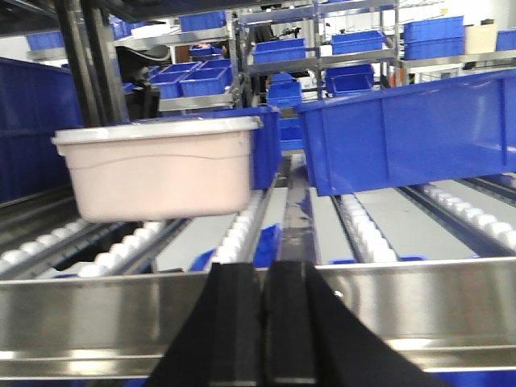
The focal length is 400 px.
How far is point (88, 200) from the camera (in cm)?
60.0
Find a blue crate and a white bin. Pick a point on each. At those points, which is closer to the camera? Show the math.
Blue crate: pixel (411, 137), depth ≈ 66.7 cm
White bin: pixel (162, 165), depth ≈ 57.7 cm
Compare the depths: 57.7 < 66.7
Closer: white bin
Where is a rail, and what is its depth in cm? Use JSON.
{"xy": [97, 315], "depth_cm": 35.5}
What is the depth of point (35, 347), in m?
0.367
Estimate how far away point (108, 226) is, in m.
0.667
